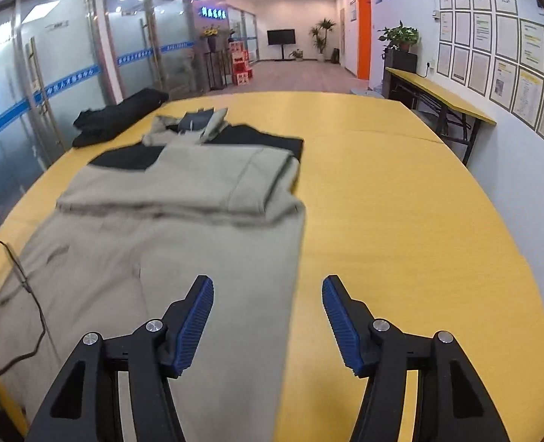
At which pixel can you see a side table, and how far away, in metres? If it isn't there, say not visible.
Answer:
441,96, 1.002 m
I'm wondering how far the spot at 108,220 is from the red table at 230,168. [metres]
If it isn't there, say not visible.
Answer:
not visible
